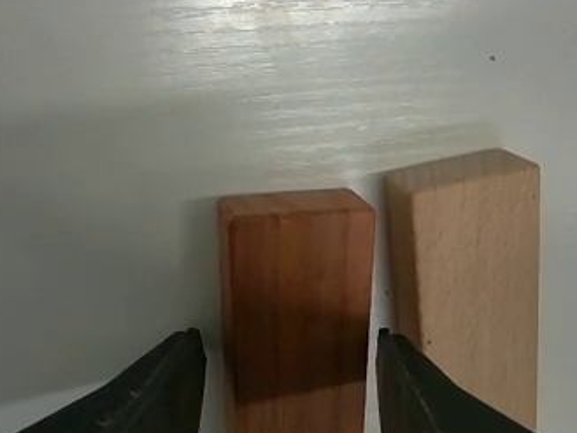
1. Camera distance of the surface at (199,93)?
13.5 centimetres
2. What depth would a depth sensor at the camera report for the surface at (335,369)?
14.7 centimetres
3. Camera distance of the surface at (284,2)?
13.4 centimetres
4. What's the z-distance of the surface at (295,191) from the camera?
14.5 centimetres
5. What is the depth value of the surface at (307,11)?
13.5 centimetres
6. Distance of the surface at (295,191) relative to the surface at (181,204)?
2.4 centimetres
